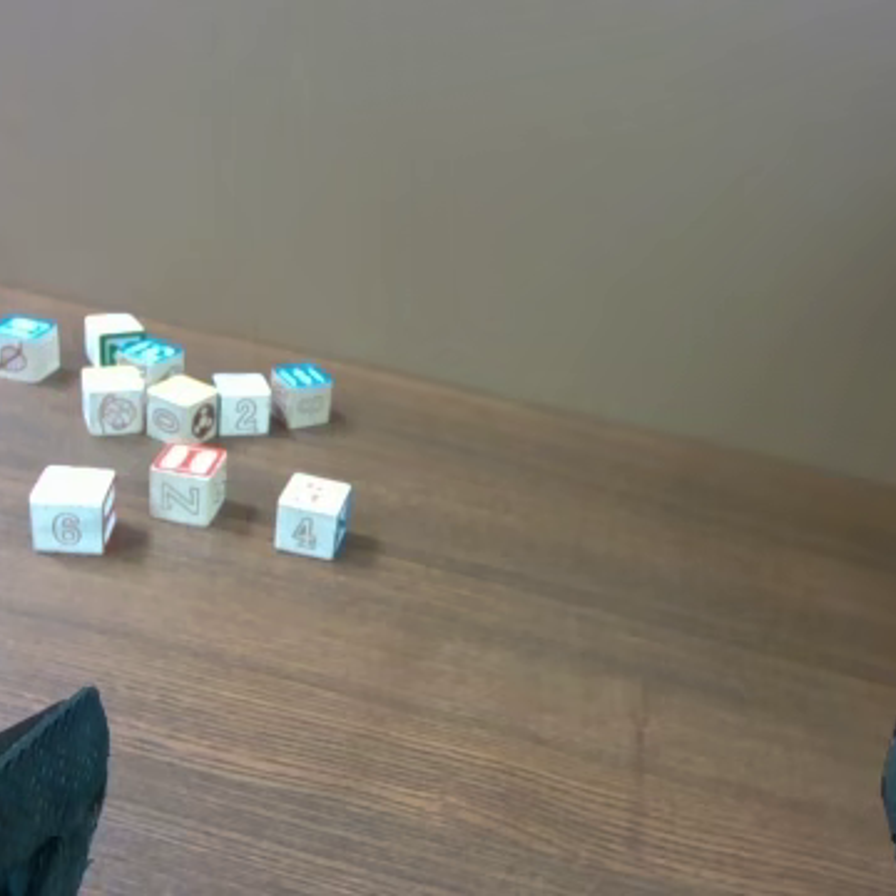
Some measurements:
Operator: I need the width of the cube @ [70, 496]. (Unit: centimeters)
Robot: 3.5 cm.
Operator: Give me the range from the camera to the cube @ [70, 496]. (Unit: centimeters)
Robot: 36.3 cm.
